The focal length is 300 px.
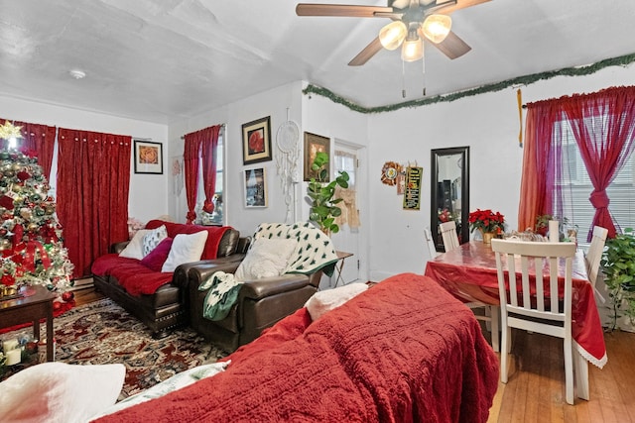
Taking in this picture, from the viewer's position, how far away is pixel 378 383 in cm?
67

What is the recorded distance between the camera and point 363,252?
440 centimetres

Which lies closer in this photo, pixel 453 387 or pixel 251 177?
pixel 453 387

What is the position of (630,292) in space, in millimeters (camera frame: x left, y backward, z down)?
(-2717, -2635, 706)

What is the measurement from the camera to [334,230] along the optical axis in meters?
3.39

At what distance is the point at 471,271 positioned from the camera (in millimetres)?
2121

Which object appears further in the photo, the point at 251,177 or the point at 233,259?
the point at 251,177

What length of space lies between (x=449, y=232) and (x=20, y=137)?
5.15 meters

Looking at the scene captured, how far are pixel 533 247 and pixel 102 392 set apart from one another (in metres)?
2.09

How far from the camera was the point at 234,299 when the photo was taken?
2.27 m

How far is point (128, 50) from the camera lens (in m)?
2.63

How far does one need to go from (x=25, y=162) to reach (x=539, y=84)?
5455mm

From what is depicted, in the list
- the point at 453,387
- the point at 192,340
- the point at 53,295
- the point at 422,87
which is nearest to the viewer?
the point at 453,387

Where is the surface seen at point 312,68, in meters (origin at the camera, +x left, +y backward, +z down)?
(0.05, -3.04, -1.43)

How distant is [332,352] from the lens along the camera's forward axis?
71 cm

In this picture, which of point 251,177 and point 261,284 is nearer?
point 261,284

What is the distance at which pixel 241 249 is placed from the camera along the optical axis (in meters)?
3.48

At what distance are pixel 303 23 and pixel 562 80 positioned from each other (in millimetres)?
2706

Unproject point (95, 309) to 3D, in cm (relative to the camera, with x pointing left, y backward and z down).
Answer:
(247, -339, 110)

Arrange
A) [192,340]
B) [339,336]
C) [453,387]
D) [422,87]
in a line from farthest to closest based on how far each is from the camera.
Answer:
1. [422,87]
2. [192,340]
3. [453,387]
4. [339,336]

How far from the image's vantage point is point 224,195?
4.22 meters

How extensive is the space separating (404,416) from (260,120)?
3529mm

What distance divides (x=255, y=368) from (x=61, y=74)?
12.9 ft
